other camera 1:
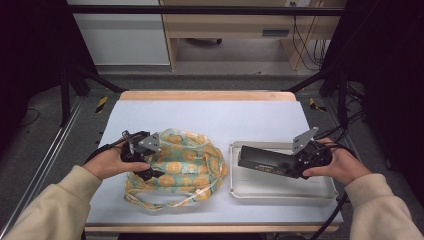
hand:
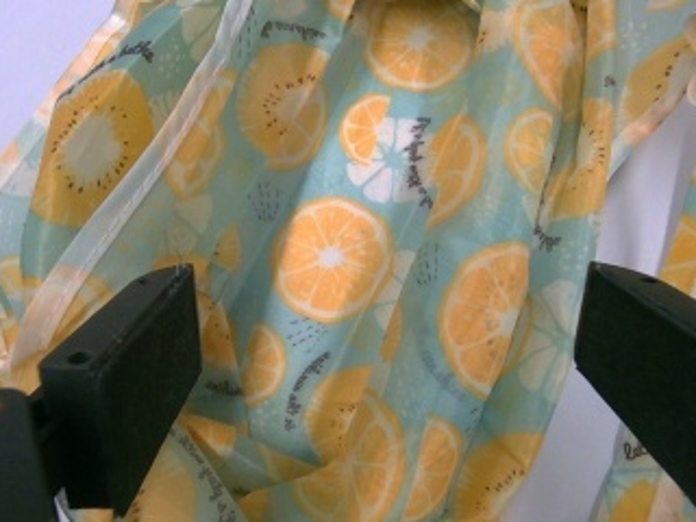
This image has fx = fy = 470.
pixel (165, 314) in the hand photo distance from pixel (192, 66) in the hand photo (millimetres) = 96
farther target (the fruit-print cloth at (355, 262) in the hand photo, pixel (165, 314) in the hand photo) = fruit-print cloth at (355, 262) in the hand photo
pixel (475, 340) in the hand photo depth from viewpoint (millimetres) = 154
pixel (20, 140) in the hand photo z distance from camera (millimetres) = 186
